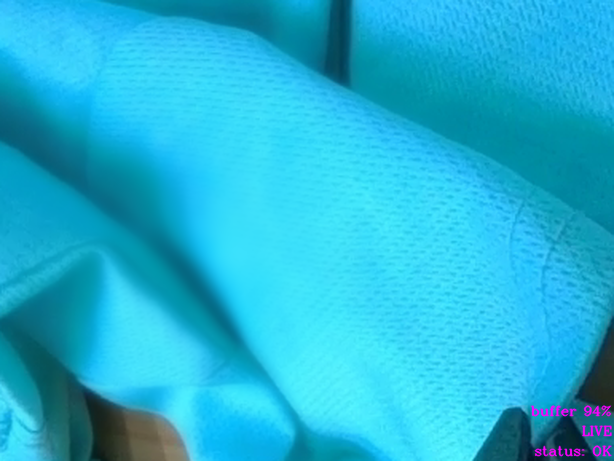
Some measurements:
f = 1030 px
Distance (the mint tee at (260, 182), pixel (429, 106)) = 3 cm
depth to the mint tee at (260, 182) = 18 cm
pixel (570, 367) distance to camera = 14 cm
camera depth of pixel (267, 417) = 20 cm
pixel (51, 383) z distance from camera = 25 cm
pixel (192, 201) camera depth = 19 cm
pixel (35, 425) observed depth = 24 cm
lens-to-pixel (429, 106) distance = 17 cm
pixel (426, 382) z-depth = 17 cm
